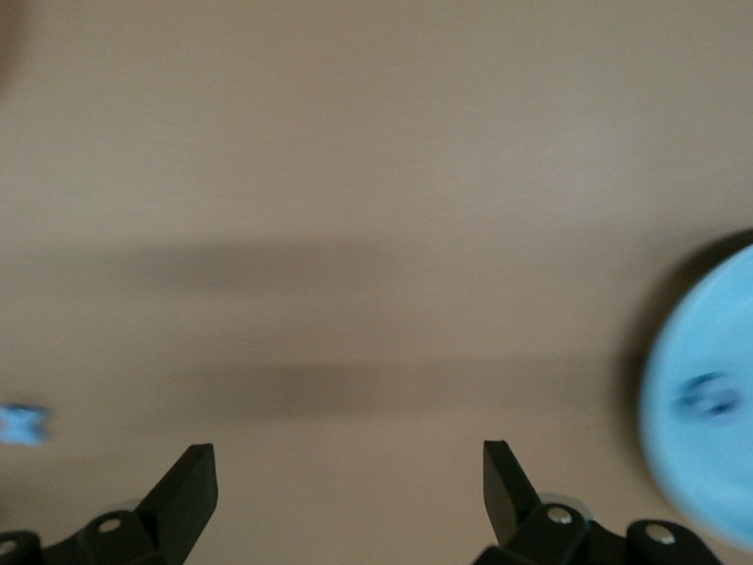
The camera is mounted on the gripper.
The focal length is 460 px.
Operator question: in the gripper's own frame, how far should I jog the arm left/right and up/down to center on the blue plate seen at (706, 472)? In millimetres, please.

The alignment correction needed for the blue plate seen at (706, 472) in the gripper's frame is 212 mm right and 68 mm down.

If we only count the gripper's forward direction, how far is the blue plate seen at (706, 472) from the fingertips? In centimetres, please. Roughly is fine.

10 cm more.

